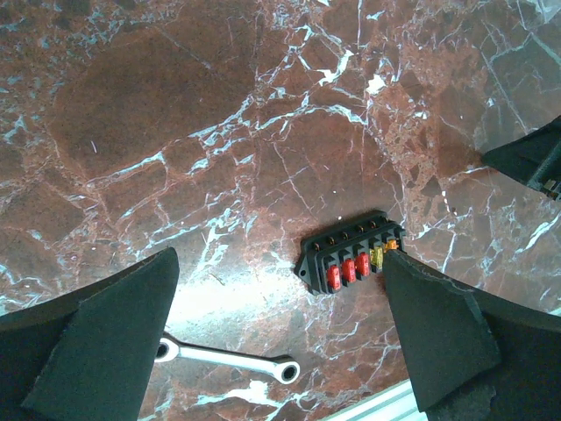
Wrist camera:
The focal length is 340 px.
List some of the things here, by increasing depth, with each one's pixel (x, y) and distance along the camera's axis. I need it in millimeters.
1. black fuse box: [346, 253]; 278 mm
2. silver ratcheting wrench: [286, 370]; 304 mm

